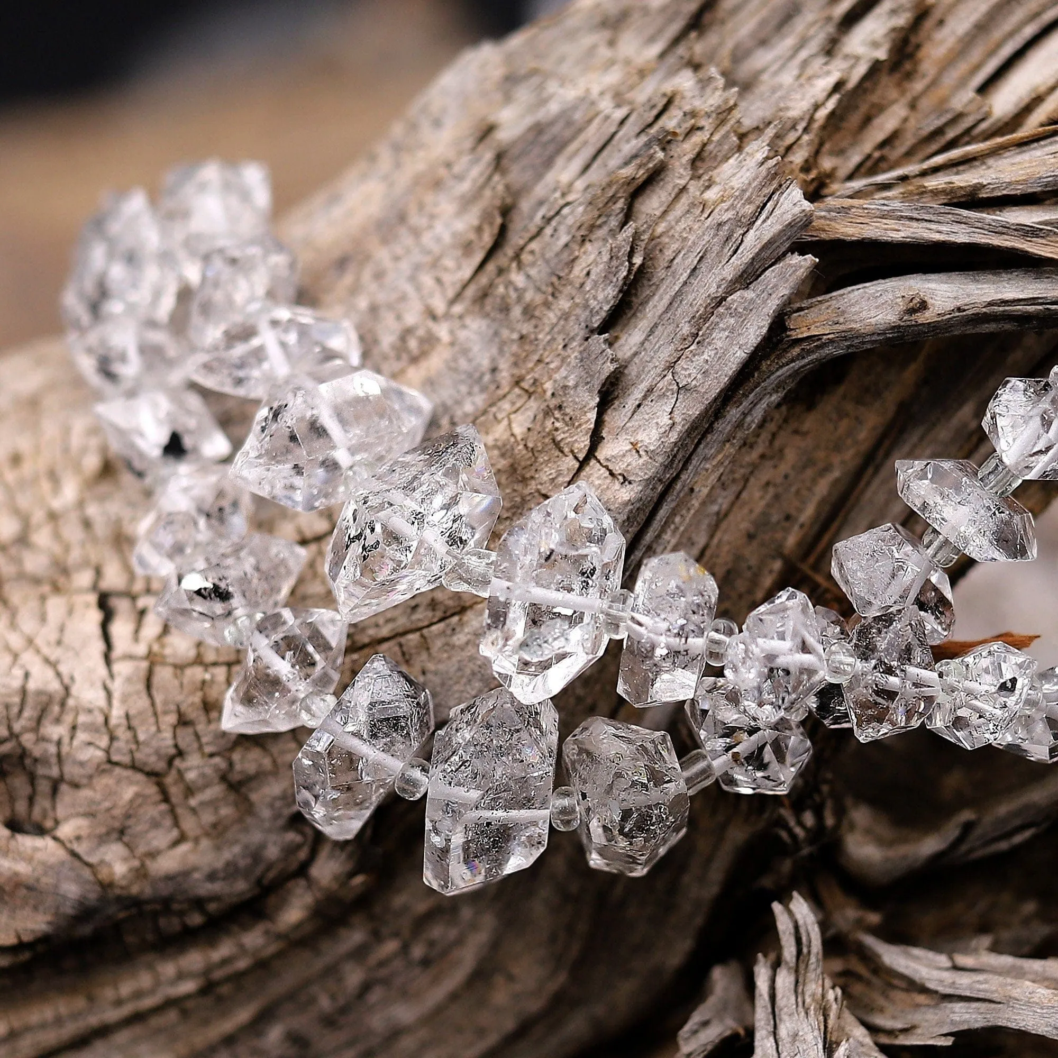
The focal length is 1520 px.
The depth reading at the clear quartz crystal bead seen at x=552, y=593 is 9.2 cm.
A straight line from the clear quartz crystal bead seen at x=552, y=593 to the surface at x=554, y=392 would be 1.6 cm long.
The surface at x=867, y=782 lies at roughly 11.0 cm from the camera.
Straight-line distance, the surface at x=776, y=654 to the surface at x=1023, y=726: 1.7 cm.
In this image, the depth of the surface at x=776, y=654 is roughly 9.3 cm.
